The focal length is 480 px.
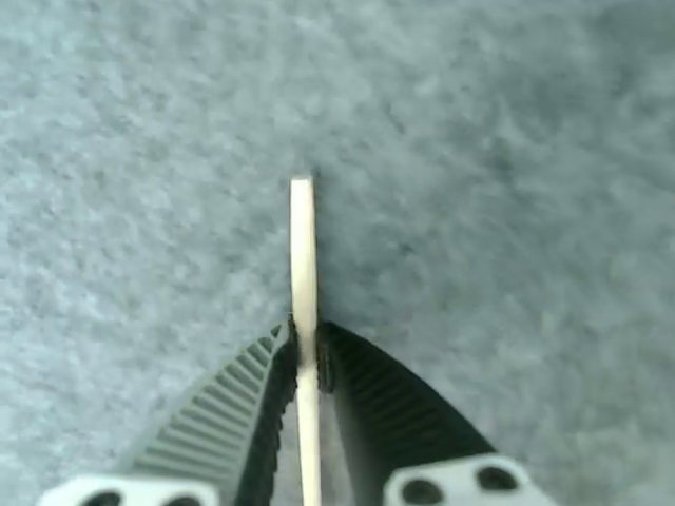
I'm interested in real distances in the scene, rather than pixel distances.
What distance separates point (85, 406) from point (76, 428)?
1.0 centimetres

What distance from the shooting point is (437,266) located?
0.112 meters

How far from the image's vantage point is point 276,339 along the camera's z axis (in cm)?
11.4

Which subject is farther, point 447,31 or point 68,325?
point 68,325

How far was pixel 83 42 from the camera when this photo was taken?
9.0 cm

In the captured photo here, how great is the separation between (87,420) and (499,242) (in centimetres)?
12.2

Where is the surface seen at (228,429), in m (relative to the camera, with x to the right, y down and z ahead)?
(-0.020, 0.032, 0.088)

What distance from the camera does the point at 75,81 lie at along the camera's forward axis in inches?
3.67

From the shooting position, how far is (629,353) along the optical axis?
0.125m

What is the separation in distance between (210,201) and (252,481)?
0.057m

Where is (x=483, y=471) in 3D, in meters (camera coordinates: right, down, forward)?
(0.023, 0.035, 0.076)

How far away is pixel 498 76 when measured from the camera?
92 mm

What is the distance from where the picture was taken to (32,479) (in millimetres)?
147

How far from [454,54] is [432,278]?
0.163 feet

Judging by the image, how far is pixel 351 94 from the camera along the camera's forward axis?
0.308 ft

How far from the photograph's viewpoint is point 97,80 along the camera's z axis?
0.093 meters

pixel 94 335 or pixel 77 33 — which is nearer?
pixel 77 33

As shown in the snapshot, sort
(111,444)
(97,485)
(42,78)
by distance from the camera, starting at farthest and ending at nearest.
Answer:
(111,444), (42,78), (97,485)

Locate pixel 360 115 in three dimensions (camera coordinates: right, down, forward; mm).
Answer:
(5, -28, 96)

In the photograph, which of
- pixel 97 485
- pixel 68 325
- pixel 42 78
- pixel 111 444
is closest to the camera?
pixel 97 485

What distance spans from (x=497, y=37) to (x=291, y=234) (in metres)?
0.057

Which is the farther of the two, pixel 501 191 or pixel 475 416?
pixel 475 416

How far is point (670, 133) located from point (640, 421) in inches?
3.30
